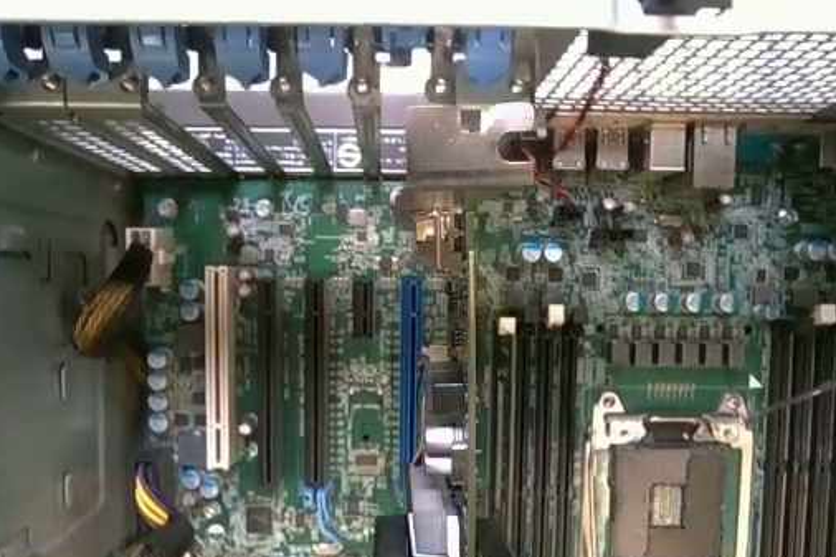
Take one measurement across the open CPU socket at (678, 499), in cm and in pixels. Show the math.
Actual size ≈ 7.6 cm
Edges: (582, 498), (749, 500)
Size in pixels = √((749 − 582)² + (500 − 498)²) = 167 px
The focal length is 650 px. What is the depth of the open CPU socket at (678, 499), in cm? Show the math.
Depth = focal length × actual size / size in pixels = 650 × 7.6 / 167 = 29.6 cm
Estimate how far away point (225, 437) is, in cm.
27.2
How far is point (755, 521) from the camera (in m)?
0.291
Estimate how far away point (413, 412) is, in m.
0.281
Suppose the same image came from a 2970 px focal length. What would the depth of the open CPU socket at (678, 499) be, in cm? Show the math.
Depth = focal length × actual size / size in pixels = 2970 × 7.6 / 167 = 135.2 cm
